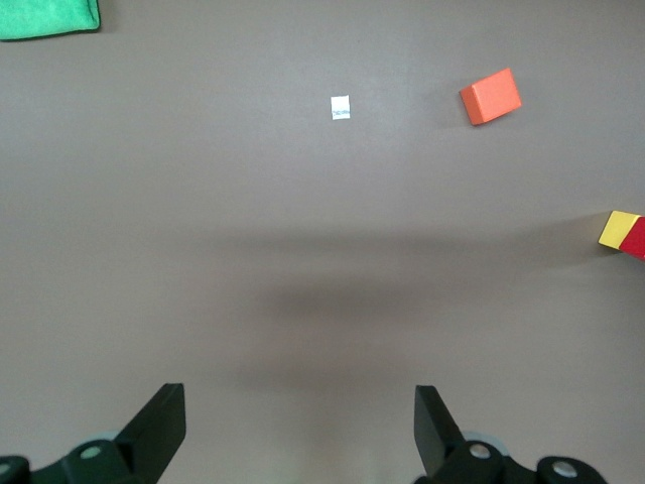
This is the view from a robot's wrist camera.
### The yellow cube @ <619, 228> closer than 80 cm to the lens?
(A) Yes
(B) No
A

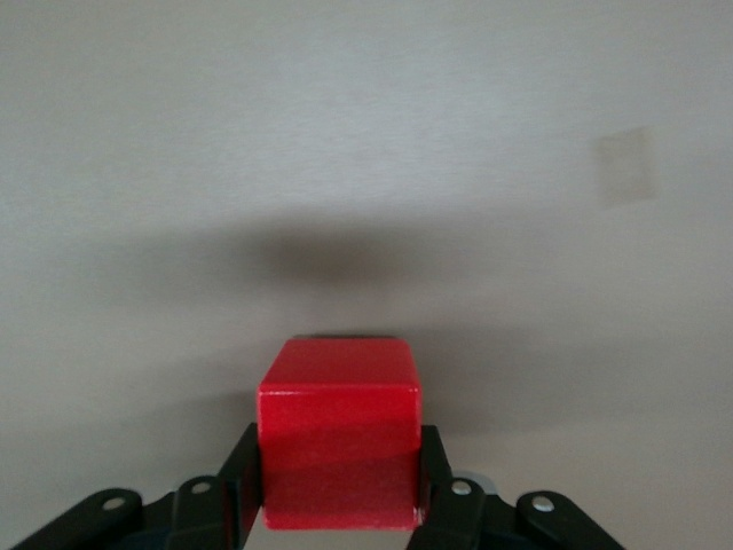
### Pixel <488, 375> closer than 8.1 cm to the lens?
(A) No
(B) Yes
A

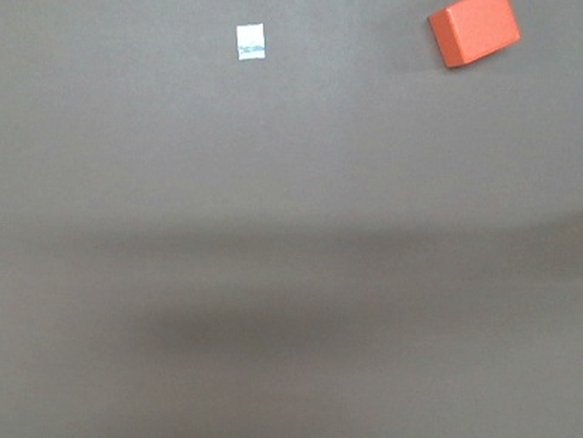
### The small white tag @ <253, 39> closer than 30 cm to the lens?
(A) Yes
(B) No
B

